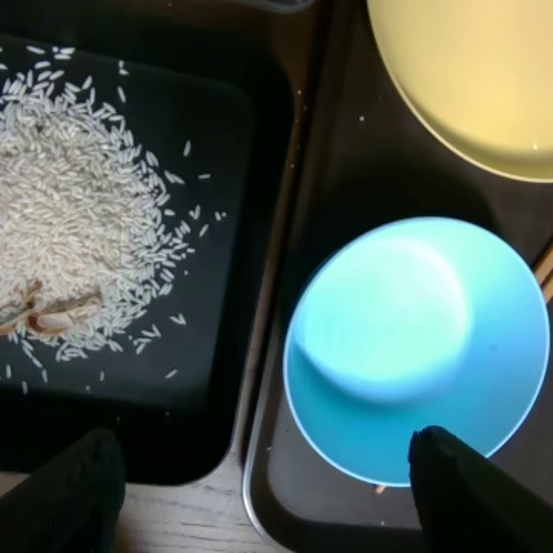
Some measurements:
Tell me how the hand must move, in its own frame, to be at the yellow plate at pixel x=547, y=85. Right by 0.142 metres, then up by 0.050 metres, then forward by 0.194 metres
How much space is there between your fingertips and the blue bowl at pixel x=418, y=352? ~0.186 metres
